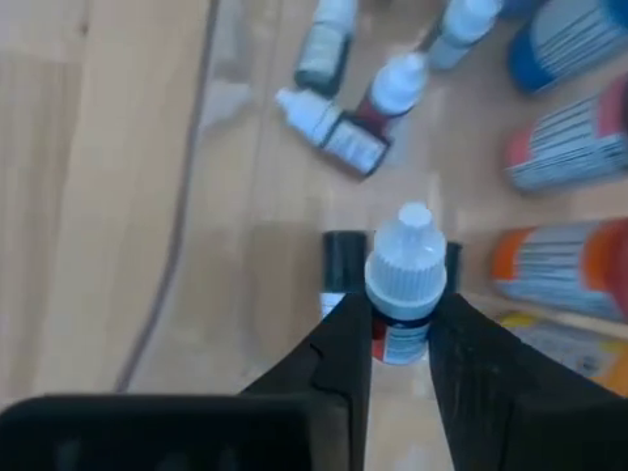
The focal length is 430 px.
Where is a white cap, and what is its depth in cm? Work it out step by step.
Pixel: (403, 266)
Endpoints: (366, 261), (444, 261)
Size in the image = 444 - 366 = 78 px
Real size ≈ 1.6 cm
Depth = focal length · real size / size in the image = 430 · 1.6 / 78 = 8.8 cm
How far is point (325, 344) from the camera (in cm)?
7.0
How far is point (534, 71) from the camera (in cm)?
17.9
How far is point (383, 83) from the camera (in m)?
0.151
